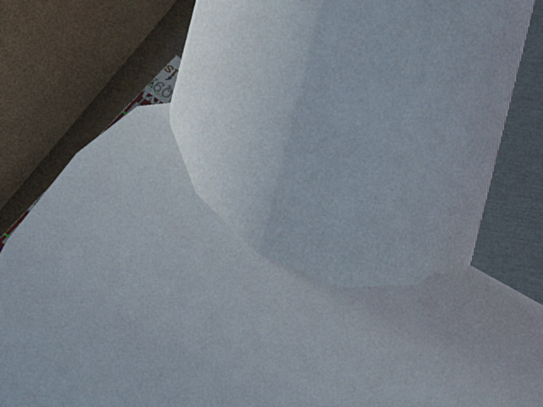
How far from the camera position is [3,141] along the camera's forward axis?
0.511 meters

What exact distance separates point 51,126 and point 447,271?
0.430 meters

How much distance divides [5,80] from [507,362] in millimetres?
387

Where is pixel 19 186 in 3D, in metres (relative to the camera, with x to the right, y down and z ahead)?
(-0.148, -0.010, 0.557)

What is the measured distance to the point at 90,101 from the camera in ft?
1.910

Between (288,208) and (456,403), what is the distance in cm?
3.8

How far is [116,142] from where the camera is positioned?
0.156 meters

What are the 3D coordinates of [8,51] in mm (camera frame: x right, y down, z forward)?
(-130, -75, 468)

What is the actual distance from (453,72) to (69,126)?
0.452m

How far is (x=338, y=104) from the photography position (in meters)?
0.146

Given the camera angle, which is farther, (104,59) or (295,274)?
(104,59)

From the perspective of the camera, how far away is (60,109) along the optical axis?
1.811 ft

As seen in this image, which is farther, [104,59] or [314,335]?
[104,59]

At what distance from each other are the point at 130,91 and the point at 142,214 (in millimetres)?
452

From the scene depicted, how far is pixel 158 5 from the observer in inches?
23.50

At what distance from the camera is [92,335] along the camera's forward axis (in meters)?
0.141

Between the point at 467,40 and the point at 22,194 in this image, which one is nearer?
the point at 467,40

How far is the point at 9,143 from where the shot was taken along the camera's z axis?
1.702 ft

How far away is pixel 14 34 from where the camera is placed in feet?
1.524

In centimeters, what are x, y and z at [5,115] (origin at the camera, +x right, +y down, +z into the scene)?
(-14.0, -4.6, 49.8)

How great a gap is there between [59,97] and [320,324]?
42.9 centimetres
